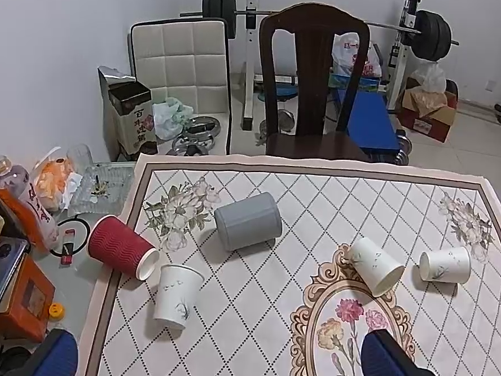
| the grey cup at 253,220 physical width | 7.8 centimeters |
| the grey cup at 253,220 longest visible dimension | 11.1 centimeters |
| range the red ribbed cup at 115,243 to the white paper cup at 372,263 | 43.4 centimeters |
